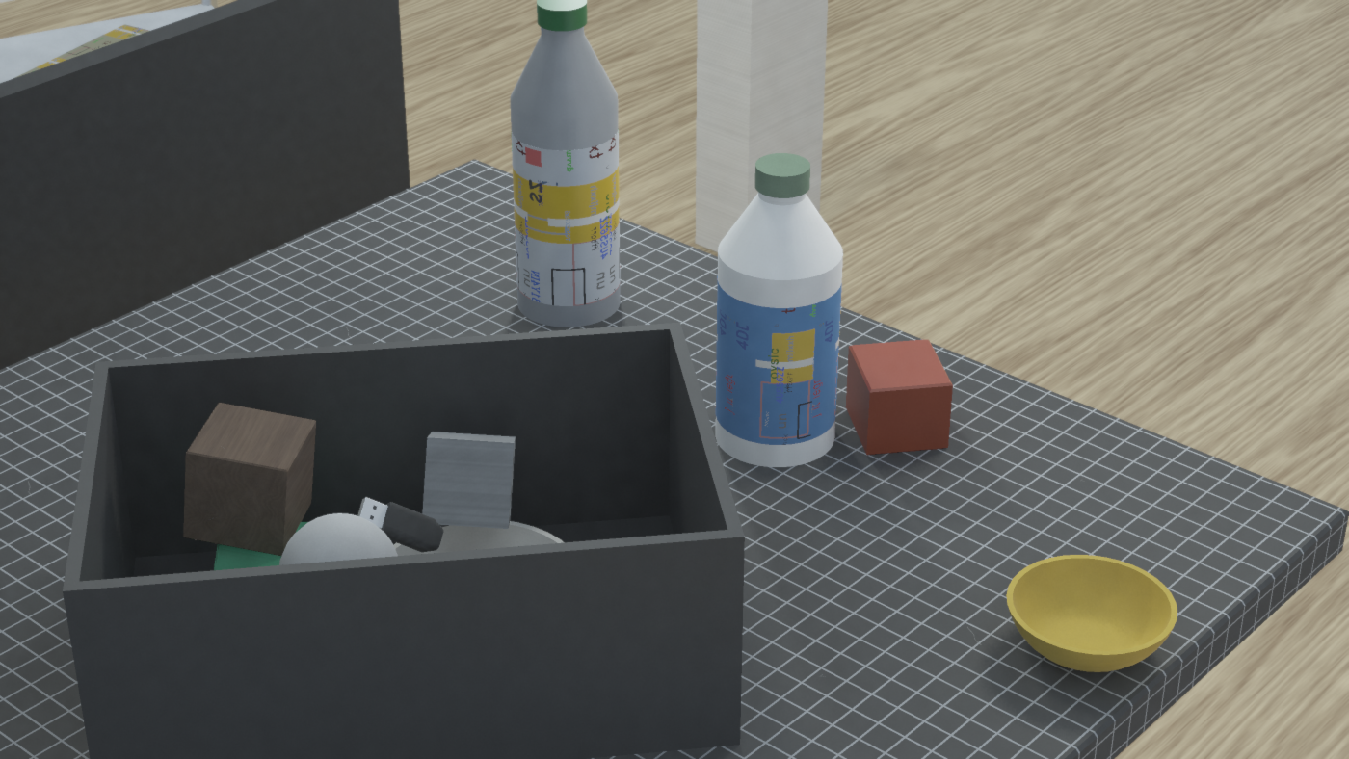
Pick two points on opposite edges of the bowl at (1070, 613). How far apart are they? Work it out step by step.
Physical size ≈ 8.2 cm
Edge pixels: (1010, 613), (1177, 613)
Size in pixels = 1177 − 1010 = 167 px
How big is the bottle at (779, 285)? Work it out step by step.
Physical size ≈ 18.0 cm
Edge pixels: (774, 466), (783, 153)
Size in pixels = √((783 − 774)² + (466 − 153)²) = 313 px
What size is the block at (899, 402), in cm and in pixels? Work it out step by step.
Physical size ≈ 6.5 cm
Edge pixels: (895, 342), (903, 451)
Size in pixels = √((903 − 895)² + (451 − 342)²) = 109 px
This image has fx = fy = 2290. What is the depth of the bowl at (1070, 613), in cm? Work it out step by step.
Distance from the camera = focal length × physical size / size in pixels = 2290 × 8.2 / 167 = 112.4 cm
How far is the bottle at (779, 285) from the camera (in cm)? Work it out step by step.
Distance from the camera = focal length × physical size / size in pixels = 2290 × 18.0 / 313 = 131.7 cm
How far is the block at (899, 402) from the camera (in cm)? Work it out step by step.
Distance from the camera = focal length × physical size / size in pixels = 2290 × 6.5 / 109 = 136.6 cm
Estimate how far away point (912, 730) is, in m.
1.10
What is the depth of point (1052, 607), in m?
1.17
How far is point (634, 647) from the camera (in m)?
1.05
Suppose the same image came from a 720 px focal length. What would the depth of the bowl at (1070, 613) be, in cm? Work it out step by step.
Distance from the camera = focal length × physical size / size in pixels = 720 × 8.2 / 167 = 35.4 cm
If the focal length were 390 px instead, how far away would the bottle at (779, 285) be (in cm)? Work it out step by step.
Distance from the camera = focal length × physical size / size in pixels = 390 × 18.0 / 313 = 22.4 cm
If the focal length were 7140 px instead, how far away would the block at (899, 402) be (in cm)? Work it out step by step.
Distance from the camera = focal length × physical size / size in pixels = 7140 × 6.5 / 109 = 425.8 cm
